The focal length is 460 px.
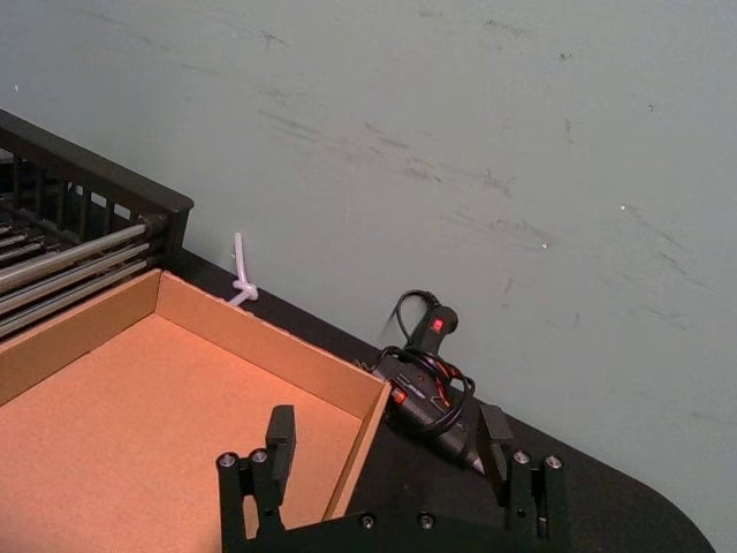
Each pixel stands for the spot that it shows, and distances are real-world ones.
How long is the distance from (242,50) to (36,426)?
32.0 cm

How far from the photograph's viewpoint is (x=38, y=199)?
373mm

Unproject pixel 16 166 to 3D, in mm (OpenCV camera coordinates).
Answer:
(-289, -95, 366)

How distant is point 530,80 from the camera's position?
1.075 feet

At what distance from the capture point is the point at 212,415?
0.977 ft

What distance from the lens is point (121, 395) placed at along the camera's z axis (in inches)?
11.23

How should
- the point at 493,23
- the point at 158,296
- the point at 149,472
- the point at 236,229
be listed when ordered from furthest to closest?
1. the point at 236,229
2. the point at 158,296
3. the point at 493,23
4. the point at 149,472

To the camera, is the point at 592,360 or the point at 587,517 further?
the point at 592,360

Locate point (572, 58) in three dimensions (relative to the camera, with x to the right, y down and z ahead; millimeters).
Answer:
(142, -158, 315)

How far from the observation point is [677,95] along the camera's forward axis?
0.30 metres

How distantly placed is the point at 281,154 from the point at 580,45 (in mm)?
250

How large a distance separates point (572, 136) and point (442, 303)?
0.557ft

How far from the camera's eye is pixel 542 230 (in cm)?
36.0

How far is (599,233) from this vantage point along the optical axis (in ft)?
1.14

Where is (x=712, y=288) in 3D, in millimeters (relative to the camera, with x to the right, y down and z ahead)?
(257, 4, 338)

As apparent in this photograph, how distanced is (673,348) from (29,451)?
44.1 centimetres

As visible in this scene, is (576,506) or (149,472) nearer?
(149,472)

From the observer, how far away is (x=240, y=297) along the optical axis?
1.358 ft

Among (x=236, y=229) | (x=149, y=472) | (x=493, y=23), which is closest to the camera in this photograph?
(x=149, y=472)

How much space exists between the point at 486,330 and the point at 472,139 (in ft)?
0.54

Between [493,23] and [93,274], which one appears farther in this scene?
[493,23]

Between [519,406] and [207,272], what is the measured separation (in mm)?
325

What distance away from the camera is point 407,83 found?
35.4cm
